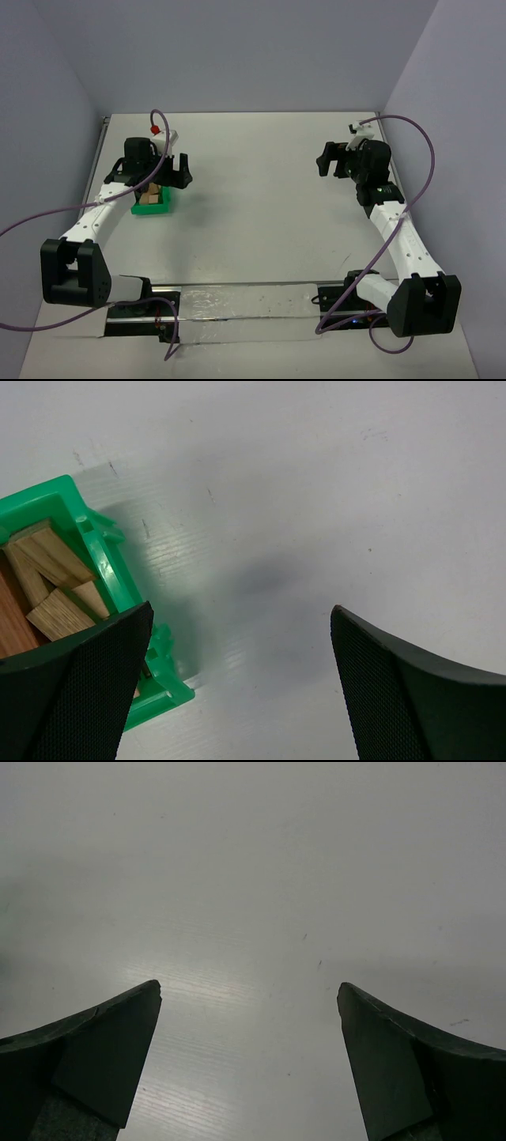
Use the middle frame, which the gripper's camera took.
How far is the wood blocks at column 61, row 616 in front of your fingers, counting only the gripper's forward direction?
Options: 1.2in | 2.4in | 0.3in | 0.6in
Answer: 1.2in
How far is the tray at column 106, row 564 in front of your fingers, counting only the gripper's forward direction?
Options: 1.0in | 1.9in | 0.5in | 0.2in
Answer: 1.9in
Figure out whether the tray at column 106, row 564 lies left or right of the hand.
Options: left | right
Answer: left
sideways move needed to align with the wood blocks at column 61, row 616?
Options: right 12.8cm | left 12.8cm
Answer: left 12.8cm
